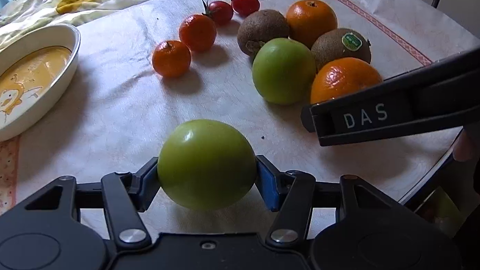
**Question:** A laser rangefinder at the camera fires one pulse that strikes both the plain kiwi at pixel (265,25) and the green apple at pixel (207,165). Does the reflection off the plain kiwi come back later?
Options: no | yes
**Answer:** yes

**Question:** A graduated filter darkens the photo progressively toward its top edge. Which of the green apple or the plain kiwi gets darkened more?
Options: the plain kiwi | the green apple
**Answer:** the plain kiwi

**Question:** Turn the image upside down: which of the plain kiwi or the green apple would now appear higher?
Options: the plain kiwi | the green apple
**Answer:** the green apple

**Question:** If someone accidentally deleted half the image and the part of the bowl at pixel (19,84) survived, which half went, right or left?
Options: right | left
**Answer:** right

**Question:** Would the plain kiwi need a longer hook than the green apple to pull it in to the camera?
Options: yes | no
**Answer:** yes

